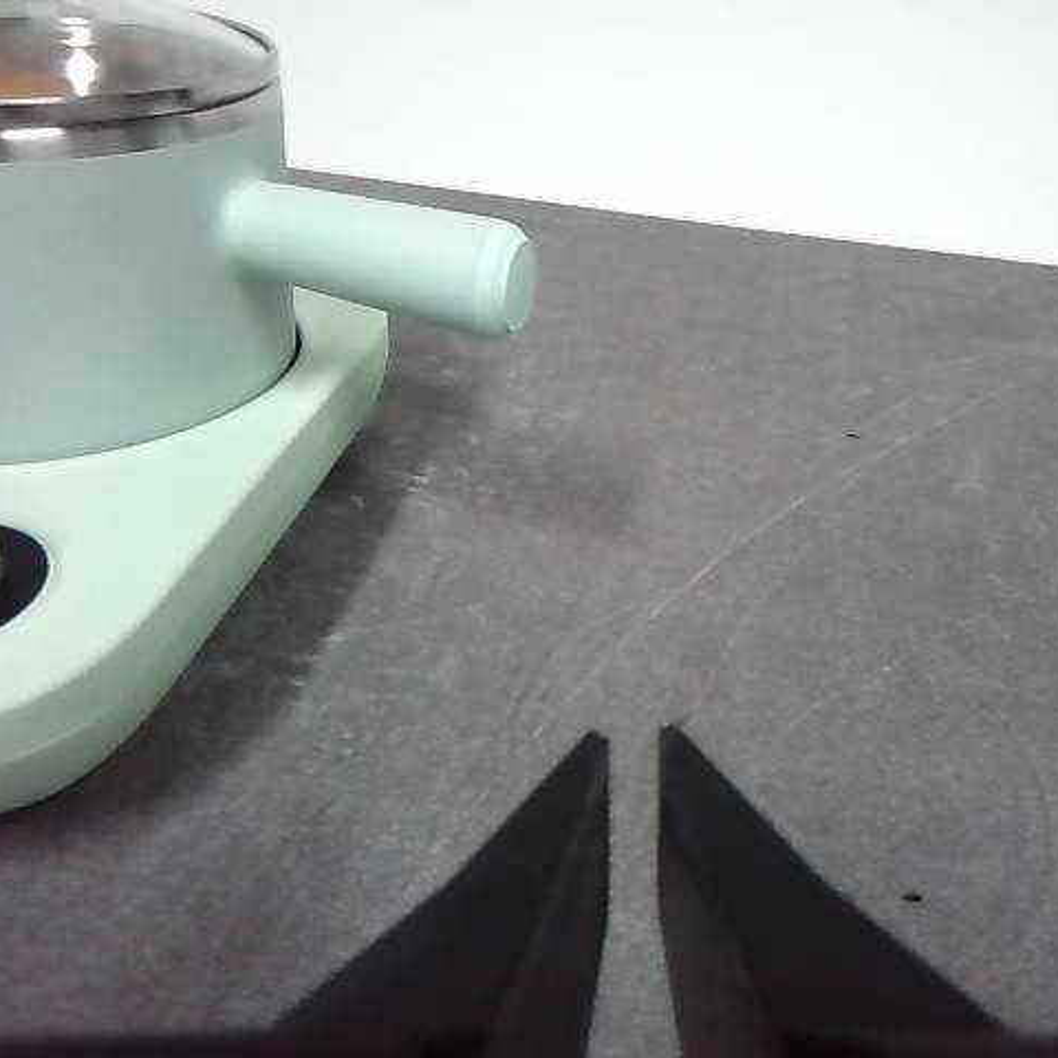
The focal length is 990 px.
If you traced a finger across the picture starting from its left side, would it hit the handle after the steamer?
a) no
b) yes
b
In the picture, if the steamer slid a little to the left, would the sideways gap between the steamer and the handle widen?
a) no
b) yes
b
